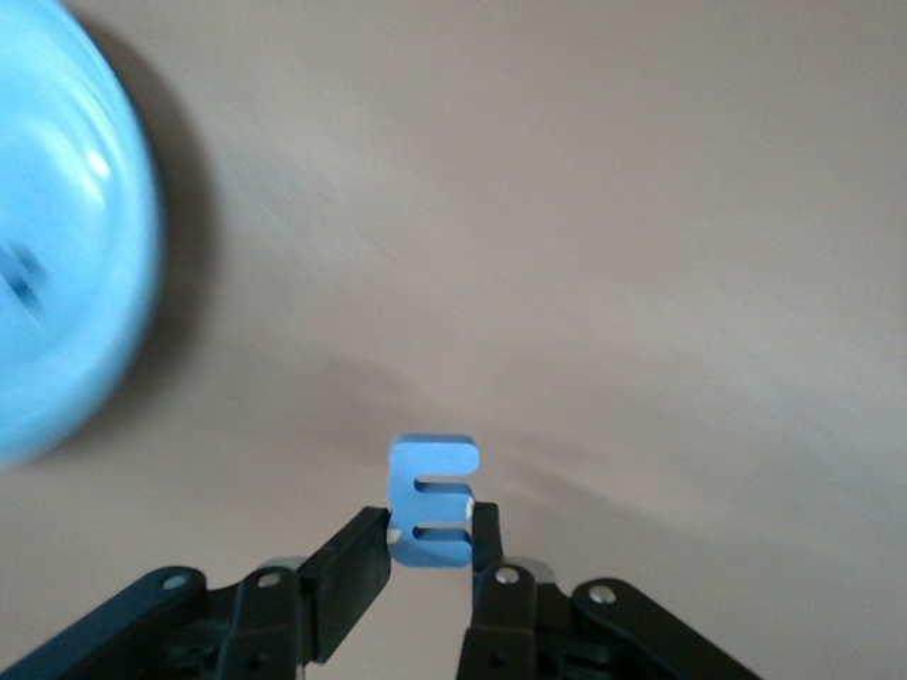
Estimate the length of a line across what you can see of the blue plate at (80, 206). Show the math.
True span ≈ 14.6 cm
Opposite edges: (81, 29), (81, 422)
Span in pixels = 422 - 29 = 393 px
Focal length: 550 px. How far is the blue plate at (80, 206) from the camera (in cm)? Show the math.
Depth = focal length × true span / span in pixels = 550 × 14.6 / 393 = 20.4 cm
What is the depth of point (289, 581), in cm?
10.9
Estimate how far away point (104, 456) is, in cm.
23.7
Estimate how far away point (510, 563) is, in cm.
12.1
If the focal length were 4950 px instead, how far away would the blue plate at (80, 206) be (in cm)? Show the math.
Depth = focal length × true span / span in pixels = 4950 × 14.6 / 393 = 183.9 cm
